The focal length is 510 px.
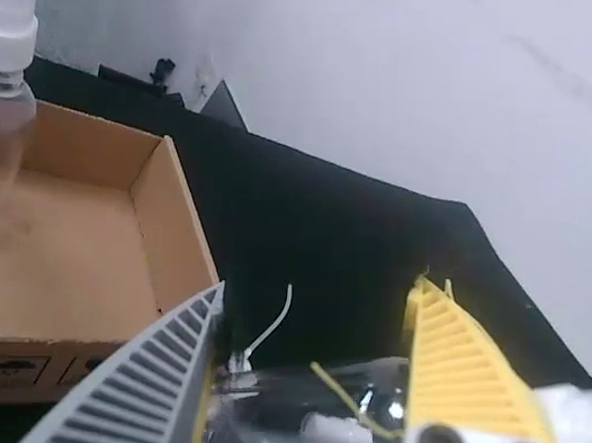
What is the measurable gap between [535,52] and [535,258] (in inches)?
11.53

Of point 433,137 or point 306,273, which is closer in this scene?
point 306,273

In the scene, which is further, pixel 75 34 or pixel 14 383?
pixel 75 34

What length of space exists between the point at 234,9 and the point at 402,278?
1.009m

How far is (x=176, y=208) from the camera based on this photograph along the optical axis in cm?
30.0

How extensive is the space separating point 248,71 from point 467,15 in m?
0.579

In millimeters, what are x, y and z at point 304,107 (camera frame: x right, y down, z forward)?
(18, -243, 1082)

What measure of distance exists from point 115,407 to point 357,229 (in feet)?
1.500

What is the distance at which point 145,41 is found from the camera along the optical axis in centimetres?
160.0

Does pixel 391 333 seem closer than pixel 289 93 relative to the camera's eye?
Yes

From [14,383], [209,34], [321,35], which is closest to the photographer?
[14,383]

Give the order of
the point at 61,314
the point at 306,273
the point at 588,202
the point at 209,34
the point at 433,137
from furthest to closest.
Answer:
the point at 209,34 > the point at 433,137 > the point at 588,202 > the point at 306,273 > the point at 61,314

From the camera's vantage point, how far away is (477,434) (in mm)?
78

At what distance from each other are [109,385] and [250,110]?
1181 millimetres

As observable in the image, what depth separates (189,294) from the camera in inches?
10.73

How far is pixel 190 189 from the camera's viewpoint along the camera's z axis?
40.6 cm

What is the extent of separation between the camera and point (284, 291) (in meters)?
0.382

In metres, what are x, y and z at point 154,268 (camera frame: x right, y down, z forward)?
(-0.084, 0.028, 0.304)

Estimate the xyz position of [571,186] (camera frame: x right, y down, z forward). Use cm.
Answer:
(37.0, -4.8, 69.6)

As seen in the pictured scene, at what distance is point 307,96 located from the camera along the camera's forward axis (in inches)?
42.40

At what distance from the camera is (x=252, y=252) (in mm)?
394

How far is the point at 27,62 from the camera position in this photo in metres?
0.195

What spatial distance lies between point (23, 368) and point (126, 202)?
16.2 centimetres
